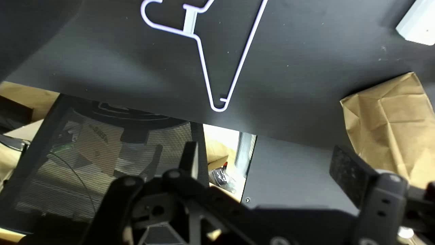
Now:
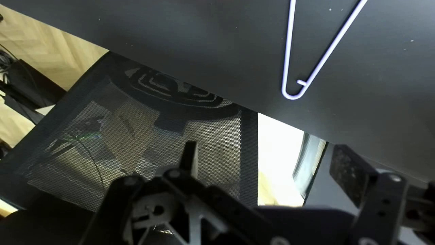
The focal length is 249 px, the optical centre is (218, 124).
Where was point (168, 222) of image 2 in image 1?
on the gripper
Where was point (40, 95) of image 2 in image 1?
[3, 116]
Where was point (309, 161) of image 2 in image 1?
[245, 150]
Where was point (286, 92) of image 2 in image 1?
[215, 106]
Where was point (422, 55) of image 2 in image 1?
[297, 73]
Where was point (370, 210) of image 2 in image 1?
on the gripper
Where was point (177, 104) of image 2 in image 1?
[136, 120]
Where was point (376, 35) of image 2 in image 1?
[263, 64]
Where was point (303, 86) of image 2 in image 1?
[225, 102]
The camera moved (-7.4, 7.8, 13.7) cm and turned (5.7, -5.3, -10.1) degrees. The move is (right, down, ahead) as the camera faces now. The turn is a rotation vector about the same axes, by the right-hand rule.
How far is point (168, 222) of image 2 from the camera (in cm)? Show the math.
Same point in image 1: it moves with the camera, so can't triangulate
Estimated depth ≈ 11.5 cm
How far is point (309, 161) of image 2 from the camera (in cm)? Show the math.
Same point in image 1: (245, 150)
Lens distortion: small
Corrected for the turn = (245, 150) rotated by (-5.7, 5.3, 10.1) degrees = (262, 182)
Shift in x = 262 - 309 = -47 px
Pixels from centre = 262 - 218 = 44 px
Depth = (focal length × move right - pixels from centre × move ahead) / shift = (249 × (-7.4) - 44 × 13.7) / (-47) = (-1842.6 - 602.8) / (-47) = -2445.4 / (-47) = 52.0 cm
